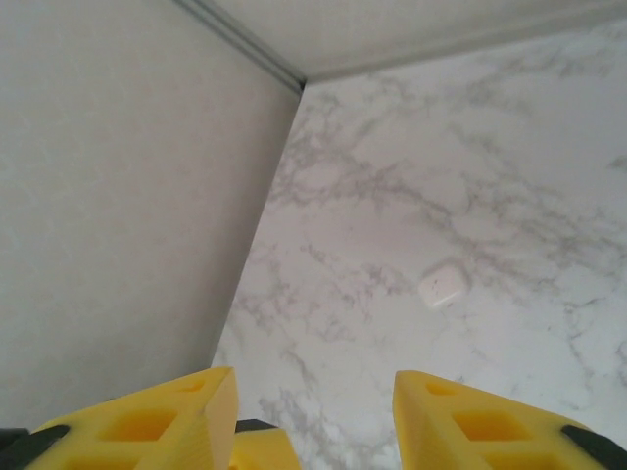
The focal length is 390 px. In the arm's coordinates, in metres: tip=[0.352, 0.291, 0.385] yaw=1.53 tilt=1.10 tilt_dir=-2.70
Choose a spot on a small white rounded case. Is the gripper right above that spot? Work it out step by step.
Small white rounded case: at (440, 285)
Spot straight below the gripper: (596, 417)
Offset right in the picture ≈ -0.117 m
Offset up in the picture ≈ 0.143 m
Picture right, in the arm's axes = (cos(yaw), sin(yaw)) = (cos(1.53), sin(1.53)) = (0.041, 0.999)
Picture up, in the arm's axes = (-sin(yaw), cos(yaw)) = (-0.999, 0.041)
Move = offset right × picture right + offset up × picture up = -0.117 × (0.041, 0.999) + 0.143 × (-0.999, 0.041) = (-0.148, -0.111) m
Target = tip + move = (0.352, 0.291) + (-0.148, -0.111) = (0.204, 0.180) m
Length of the move = √((-0.148)² + (-0.111)²) = 0.185 m
Lined up (within 0.02 m)? 0.185 ≥ 0.02, so no
